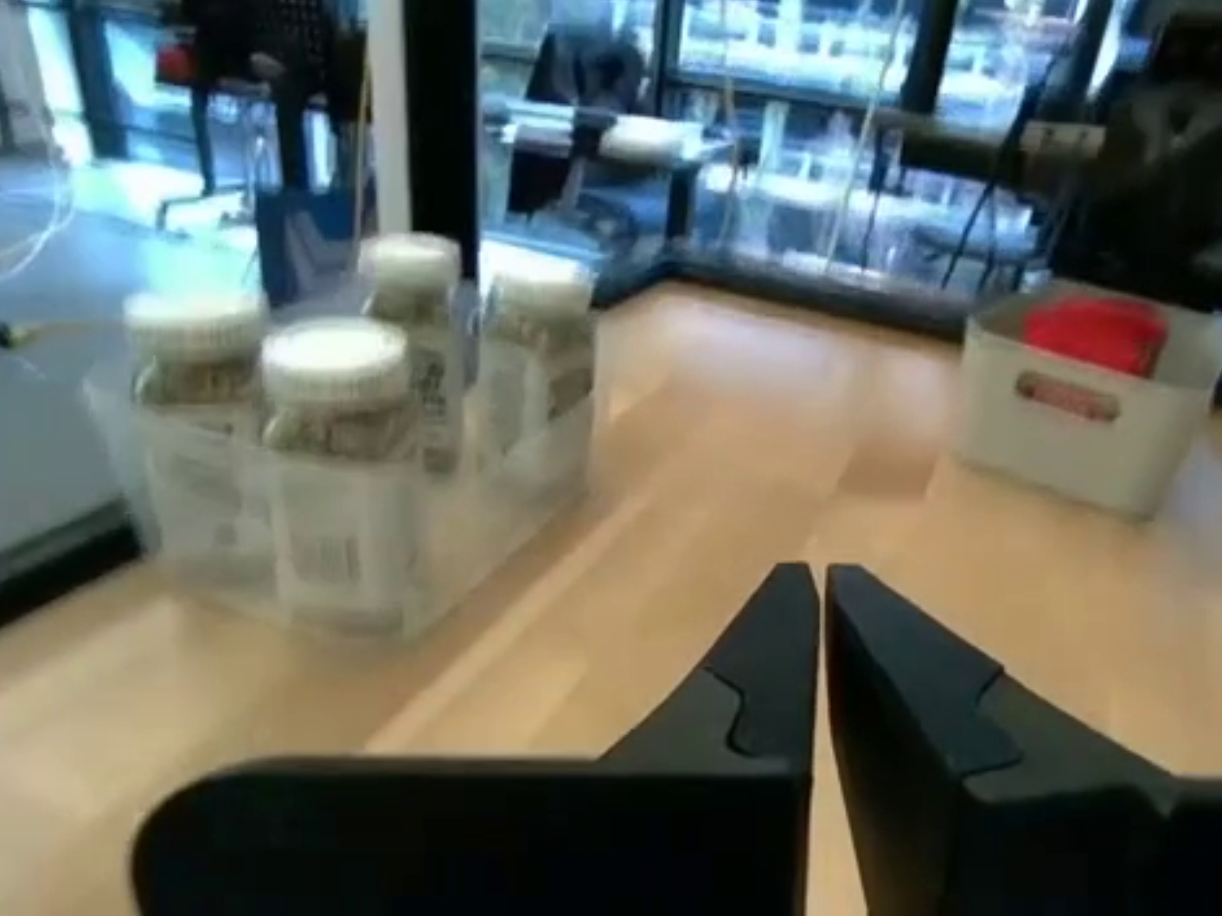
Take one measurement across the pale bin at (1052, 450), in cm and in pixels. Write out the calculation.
Real span ≈ 12.9 cm
Edges: (961, 367), (1201, 422)
Span in pixels = √((1201 - 961)² + (422 - 367)²) = 246 px
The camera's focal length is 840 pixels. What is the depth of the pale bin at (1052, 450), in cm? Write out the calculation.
Depth = focal length · real span / span in pixels = 840 · 12.9 / 246 = 44.0 cm
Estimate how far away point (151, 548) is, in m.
0.325
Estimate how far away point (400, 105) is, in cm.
128.7
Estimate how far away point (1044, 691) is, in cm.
33.7
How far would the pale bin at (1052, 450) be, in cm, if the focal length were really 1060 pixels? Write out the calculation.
Depth = focal length · real span / span in pixels = 1060 · 12.9 / 246 = 55.6 cm
